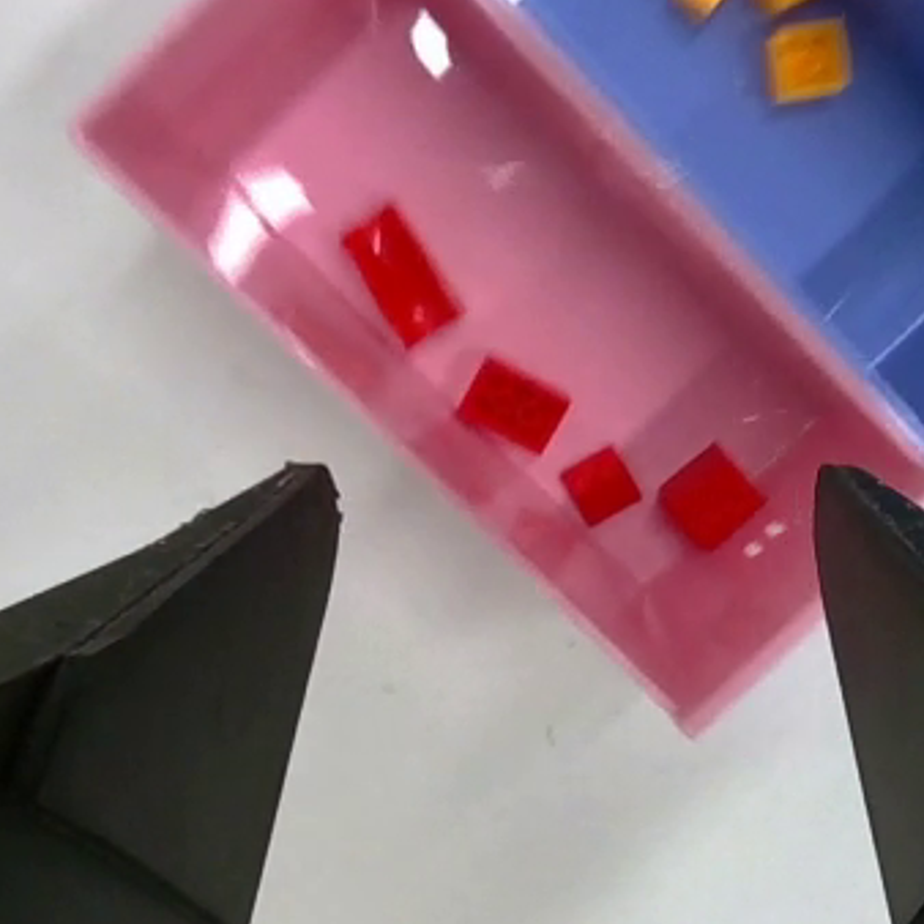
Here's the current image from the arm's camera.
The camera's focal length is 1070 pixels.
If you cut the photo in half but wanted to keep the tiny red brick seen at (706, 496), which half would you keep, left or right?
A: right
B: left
A: right
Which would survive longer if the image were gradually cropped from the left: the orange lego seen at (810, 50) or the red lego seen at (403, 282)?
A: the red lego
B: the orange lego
B: the orange lego
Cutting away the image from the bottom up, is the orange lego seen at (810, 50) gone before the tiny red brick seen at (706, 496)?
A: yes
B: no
B: no
